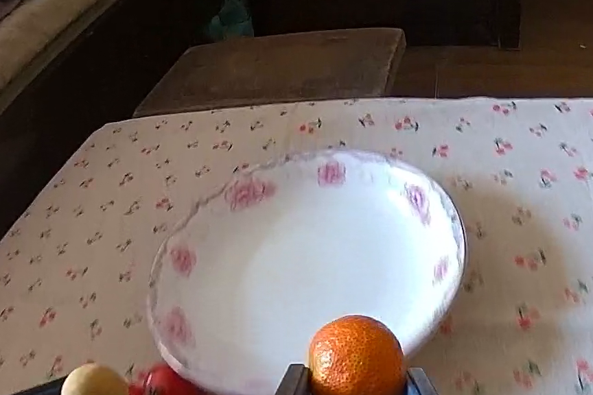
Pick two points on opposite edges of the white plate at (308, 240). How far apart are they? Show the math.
Physical span ≈ 18.3 cm
Opposite edges: (149, 314), (461, 223)
Apparent span = sqrt((461 - 149)^2 + (314 - 223)^2) = 325 px
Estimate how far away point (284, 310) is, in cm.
29.7
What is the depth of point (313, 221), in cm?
33.6
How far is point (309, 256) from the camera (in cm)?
31.9
